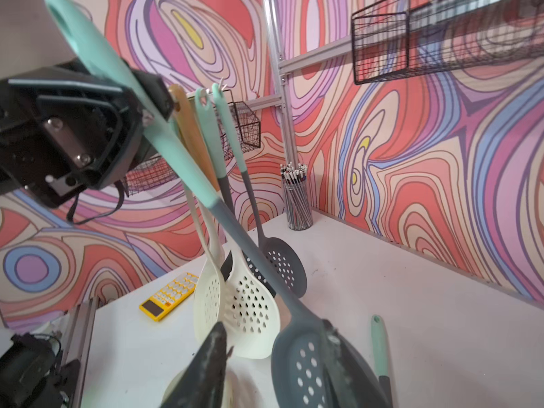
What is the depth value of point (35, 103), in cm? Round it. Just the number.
13
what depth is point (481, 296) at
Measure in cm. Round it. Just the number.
43
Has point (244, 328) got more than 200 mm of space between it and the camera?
yes
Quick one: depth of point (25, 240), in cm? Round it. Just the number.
54
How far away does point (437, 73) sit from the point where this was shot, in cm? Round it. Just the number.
44
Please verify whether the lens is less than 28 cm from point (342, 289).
no
